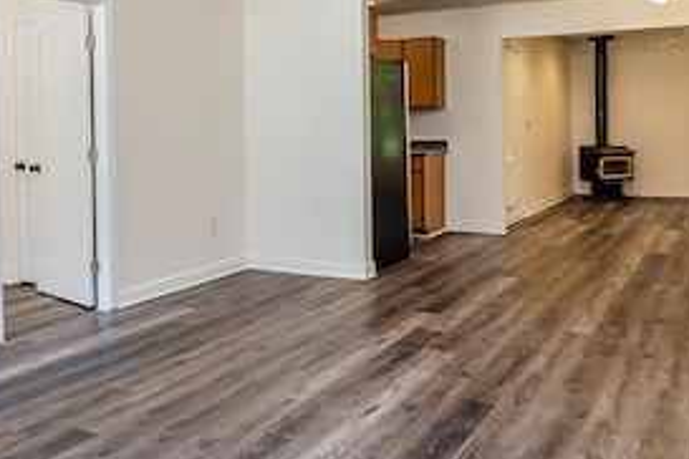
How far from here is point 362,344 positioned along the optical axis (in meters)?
3.91

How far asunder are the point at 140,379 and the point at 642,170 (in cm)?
872

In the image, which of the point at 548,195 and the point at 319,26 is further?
the point at 548,195

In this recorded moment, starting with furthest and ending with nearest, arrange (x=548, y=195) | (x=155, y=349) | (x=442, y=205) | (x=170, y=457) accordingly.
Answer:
(x=548, y=195), (x=442, y=205), (x=155, y=349), (x=170, y=457)

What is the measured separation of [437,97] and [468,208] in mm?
1298

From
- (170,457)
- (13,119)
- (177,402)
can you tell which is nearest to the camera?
(170,457)

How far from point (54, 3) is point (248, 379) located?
312cm

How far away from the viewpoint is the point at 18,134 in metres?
5.15

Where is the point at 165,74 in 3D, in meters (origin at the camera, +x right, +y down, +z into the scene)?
(-1.35, -1.19, 4.88)

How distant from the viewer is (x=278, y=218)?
5.76m

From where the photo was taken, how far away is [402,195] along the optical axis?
241 inches

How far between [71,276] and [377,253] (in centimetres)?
239

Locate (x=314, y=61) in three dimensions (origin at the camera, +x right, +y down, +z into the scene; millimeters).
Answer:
(-253, -1416, 5367)

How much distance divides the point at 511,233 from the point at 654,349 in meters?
3.66

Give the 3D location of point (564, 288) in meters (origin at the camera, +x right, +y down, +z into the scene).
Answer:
(1.61, 0.40, 5.02)

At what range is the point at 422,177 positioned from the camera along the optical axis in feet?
24.0

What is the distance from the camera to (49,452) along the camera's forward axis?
2.75 metres

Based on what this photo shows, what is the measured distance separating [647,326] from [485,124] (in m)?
3.61

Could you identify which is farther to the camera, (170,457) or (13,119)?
(13,119)

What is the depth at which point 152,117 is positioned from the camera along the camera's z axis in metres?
4.82

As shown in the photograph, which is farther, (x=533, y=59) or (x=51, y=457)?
(x=533, y=59)

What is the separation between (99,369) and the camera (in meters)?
3.61

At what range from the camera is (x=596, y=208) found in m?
9.02
